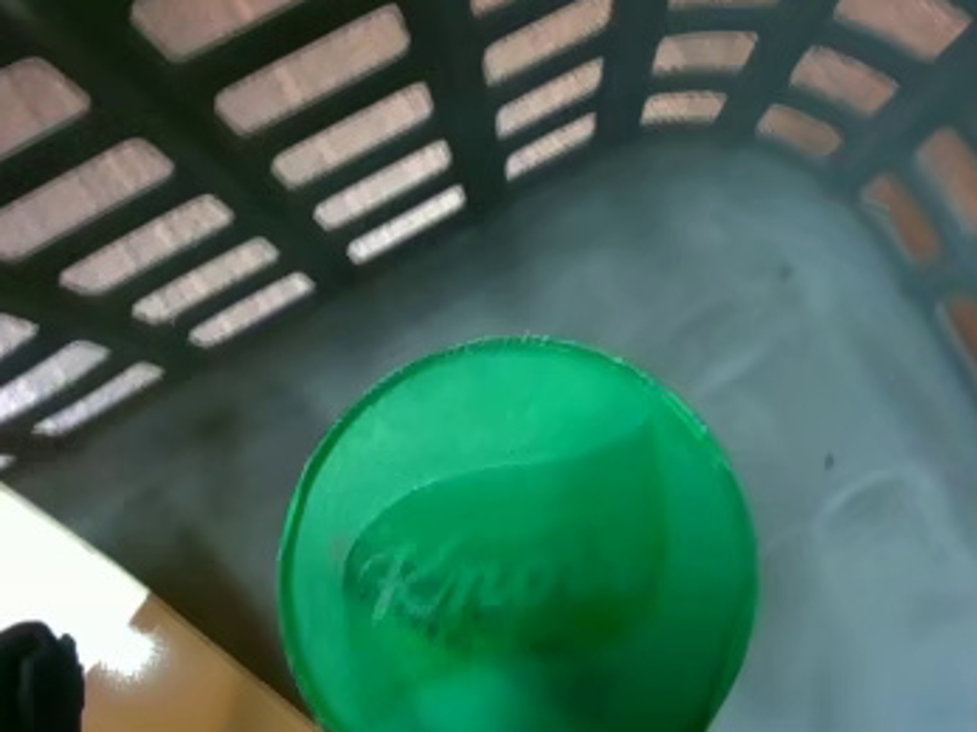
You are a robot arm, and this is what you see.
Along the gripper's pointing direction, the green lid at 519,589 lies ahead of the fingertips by 0.026 m.
